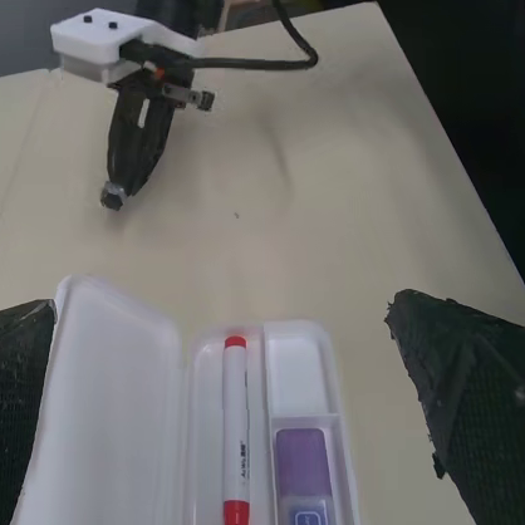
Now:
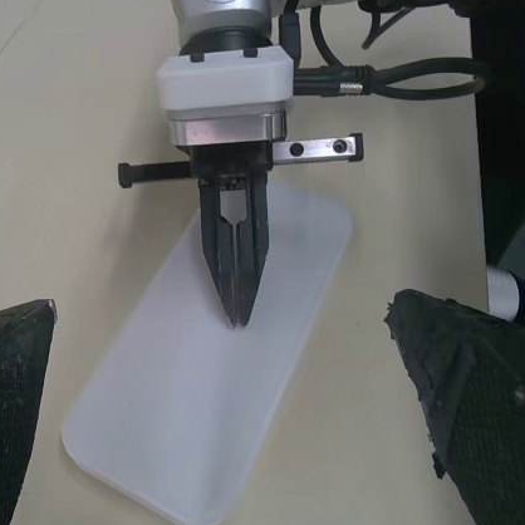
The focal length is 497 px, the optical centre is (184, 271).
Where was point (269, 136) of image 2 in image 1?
moved
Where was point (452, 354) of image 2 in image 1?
on the gripper
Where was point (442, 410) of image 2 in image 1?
on the gripper
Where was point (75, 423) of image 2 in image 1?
out of view
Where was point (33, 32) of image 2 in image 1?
[9, 225]
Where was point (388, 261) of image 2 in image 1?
hidden
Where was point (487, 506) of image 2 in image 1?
on the gripper
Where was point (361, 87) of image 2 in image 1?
moved
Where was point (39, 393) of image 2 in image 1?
on the gripper
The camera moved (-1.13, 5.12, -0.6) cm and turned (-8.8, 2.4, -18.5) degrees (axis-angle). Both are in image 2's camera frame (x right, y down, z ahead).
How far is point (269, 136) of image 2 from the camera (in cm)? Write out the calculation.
Same point in image 1: it moved, so can't triangulate
Estimated depth ≈ 19.9 cm
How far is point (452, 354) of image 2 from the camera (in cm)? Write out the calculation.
Same point in image 1: it moves with the camera, so can't triangulate
Estimated depth ≈ 8.0 cm
